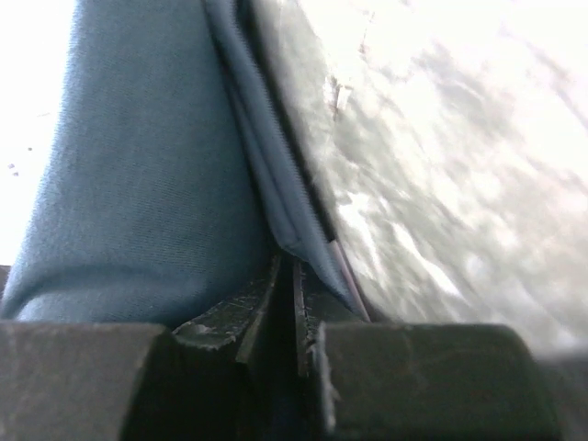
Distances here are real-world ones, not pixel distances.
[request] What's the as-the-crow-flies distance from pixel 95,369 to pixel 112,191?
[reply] 6.9 cm.
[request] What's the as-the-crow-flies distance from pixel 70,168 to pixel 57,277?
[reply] 2.8 cm.
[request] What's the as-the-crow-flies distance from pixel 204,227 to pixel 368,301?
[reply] 5.2 cm.
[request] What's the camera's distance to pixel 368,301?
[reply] 10.0 cm.
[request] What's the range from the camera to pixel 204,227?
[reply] 10.5 cm.
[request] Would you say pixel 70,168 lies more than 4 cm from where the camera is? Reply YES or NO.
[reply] YES.
